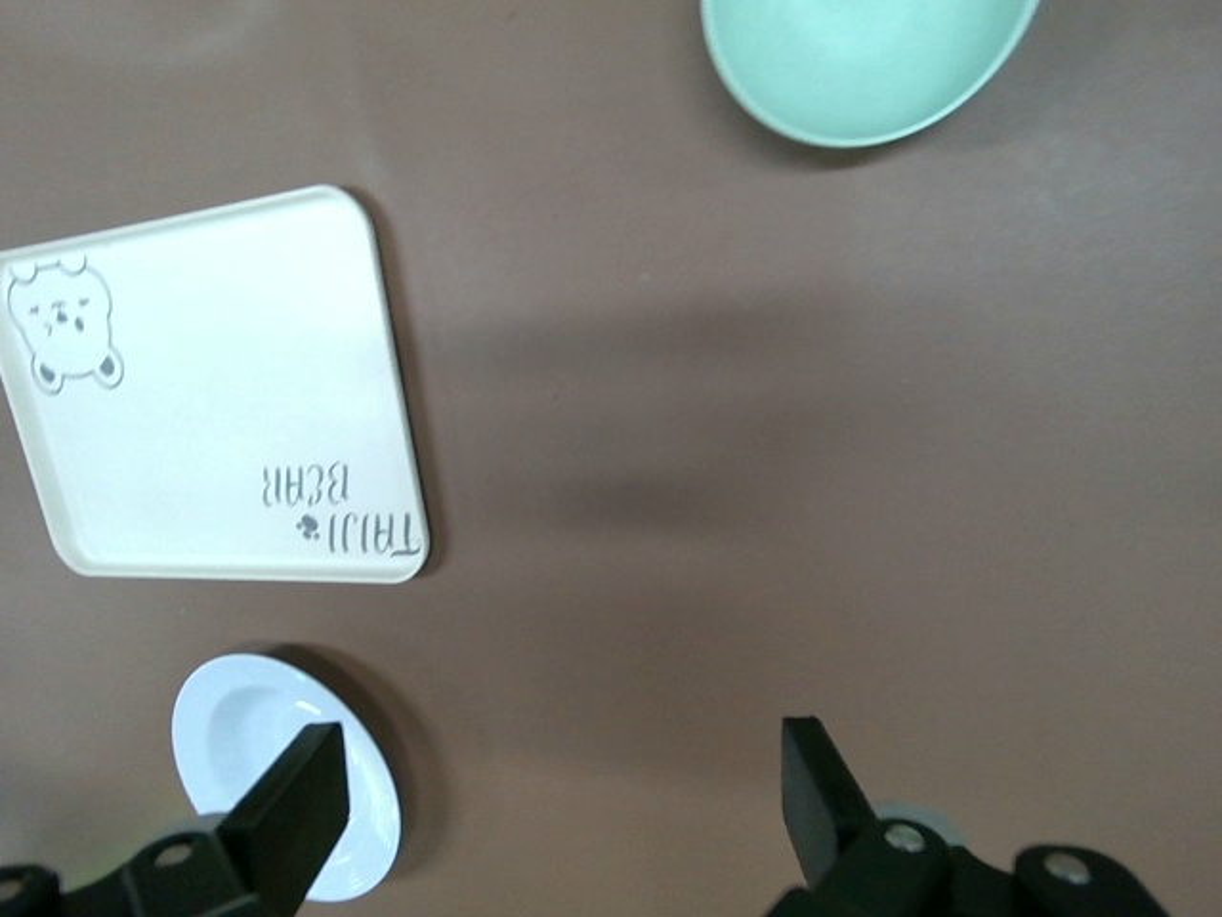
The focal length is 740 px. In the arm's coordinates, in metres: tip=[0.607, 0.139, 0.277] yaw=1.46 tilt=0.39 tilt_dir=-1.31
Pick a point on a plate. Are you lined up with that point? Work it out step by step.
Plate: pixel (829, 71)
Spot straight below the gripper: (767, 450)
Offset right in the image ≈ 0.024 m
Offset up in the image ≈ 0.189 m
Image right, in the arm's axes = (cos(yaw), sin(yaw)) = (cos(1.46), sin(1.46)) = (0.111, 0.994)
Image up, in the arm's axes = (-sin(yaw), cos(yaw)) = (-0.994, 0.111)
Move = offset right × image right + offset up × image up = 0.024 × (0.111, 0.994) + 0.189 × (-0.994, 0.111) = (-0.185, 0.045) m
New position = tip + move = (0.607, 0.139) + (-0.185, 0.045) = (0.422, 0.184) m
Distance to move = √((-0.185)² + 0.045²) = 0.190 m
Lined up (within 0.02 m)? 0.190 ≥ 0.02, so no
